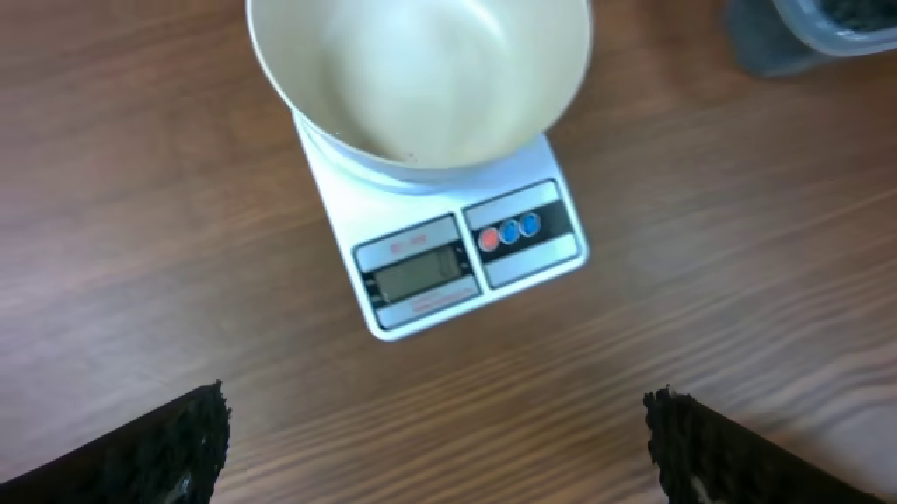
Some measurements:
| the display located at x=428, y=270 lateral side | Left. |
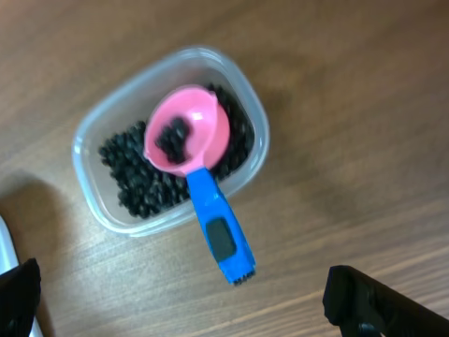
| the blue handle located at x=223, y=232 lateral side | Right. |
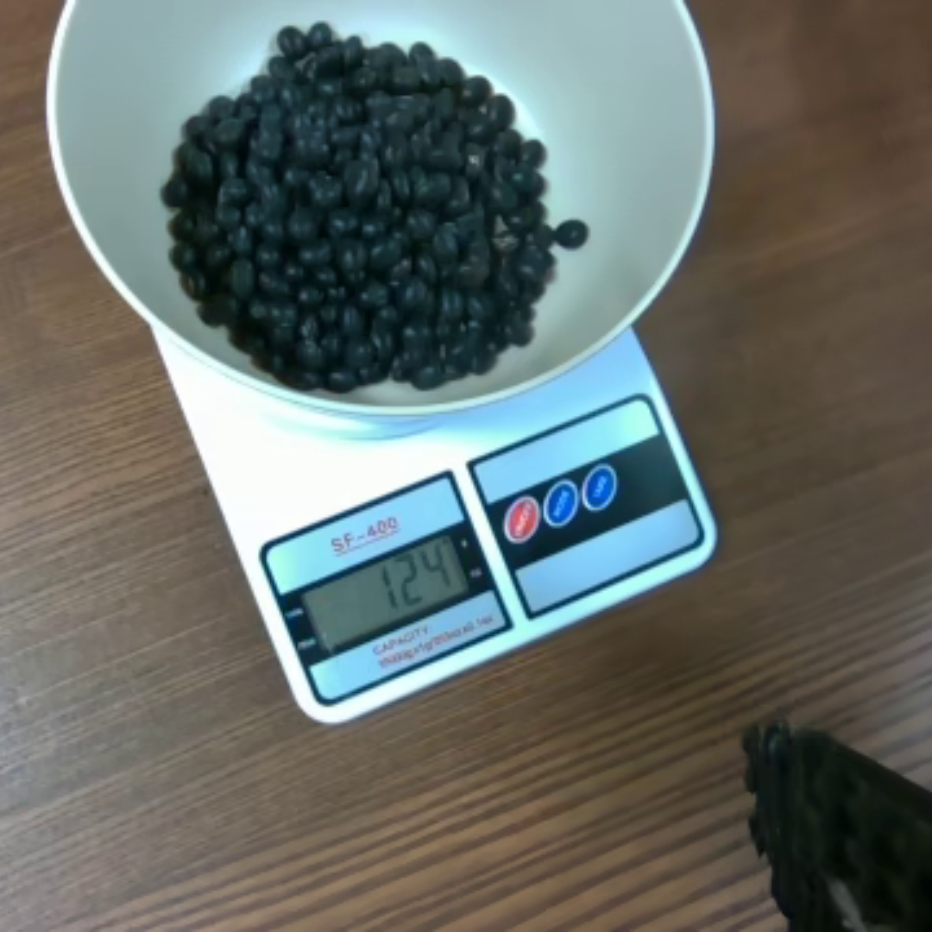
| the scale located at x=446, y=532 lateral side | Right. |
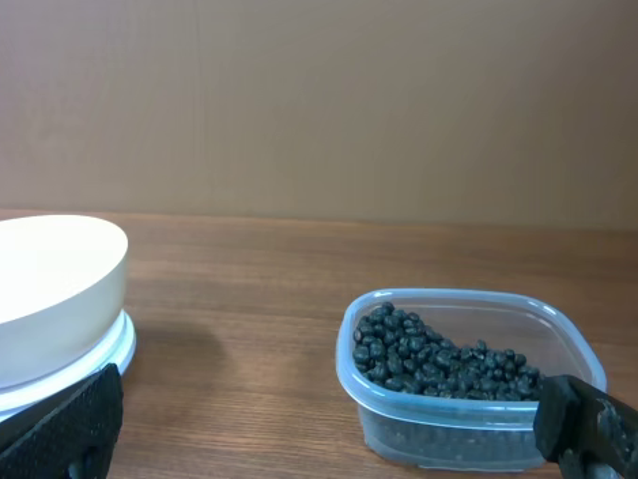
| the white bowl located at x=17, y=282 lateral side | Left. |
